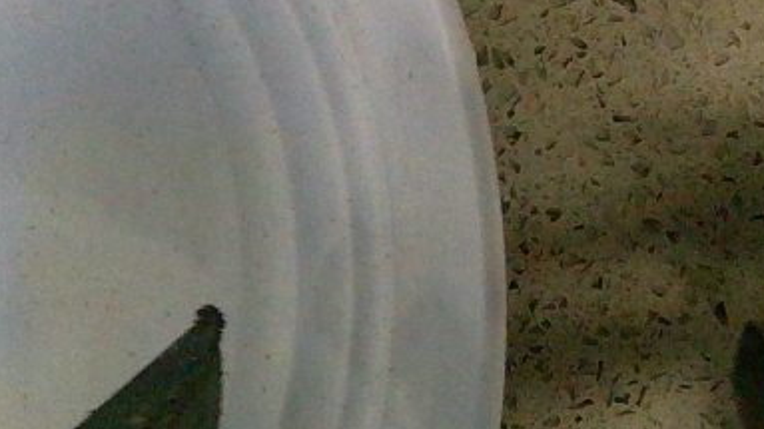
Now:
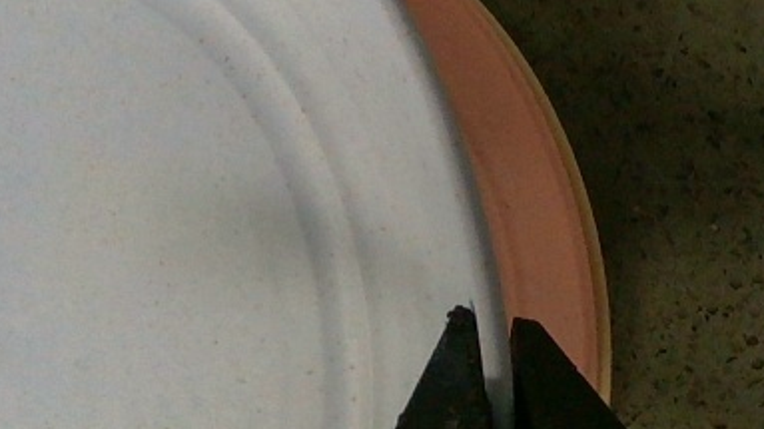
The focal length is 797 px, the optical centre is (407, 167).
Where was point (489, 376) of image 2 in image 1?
on the gripper
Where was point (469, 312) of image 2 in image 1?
on the gripper
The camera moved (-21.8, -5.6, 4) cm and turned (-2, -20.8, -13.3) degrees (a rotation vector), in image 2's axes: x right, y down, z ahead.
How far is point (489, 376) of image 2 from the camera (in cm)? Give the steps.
Same point in image 1: it moves with the camera, so can't triangulate
Depth ≈ 8.6 cm
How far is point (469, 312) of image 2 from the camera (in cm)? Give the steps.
Same point in image 1: it moves with the camera, so can't triangulate
Depth ≈ 9.4 cm
